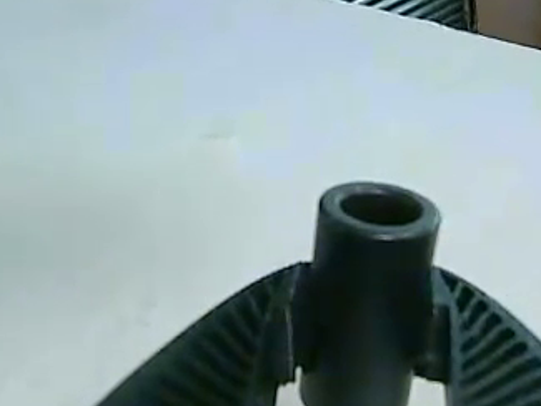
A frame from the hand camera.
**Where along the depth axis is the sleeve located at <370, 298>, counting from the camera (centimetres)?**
I'd say 12.0 cm.

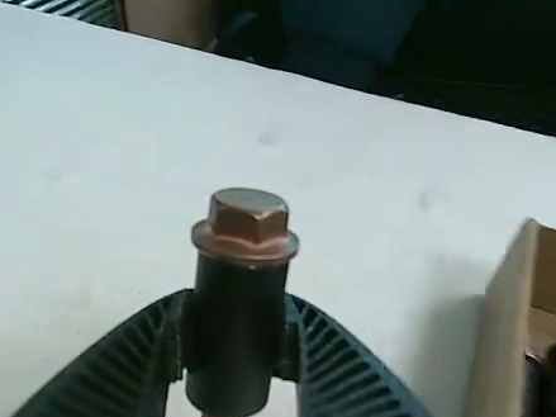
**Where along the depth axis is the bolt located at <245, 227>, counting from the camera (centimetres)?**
I'd say 11.5 cm.

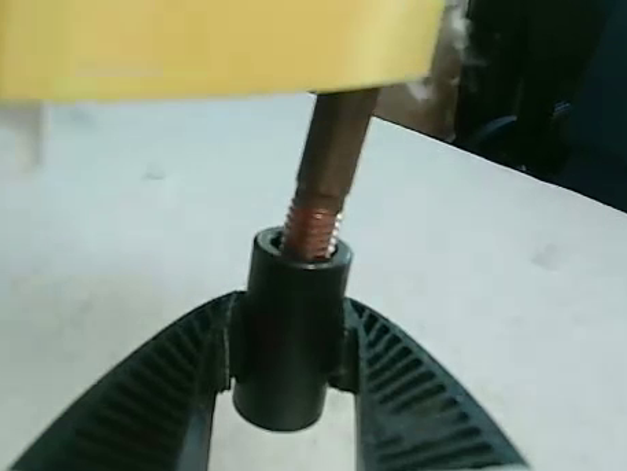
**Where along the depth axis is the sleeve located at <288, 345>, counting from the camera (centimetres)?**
I'd say 12.4 cm.

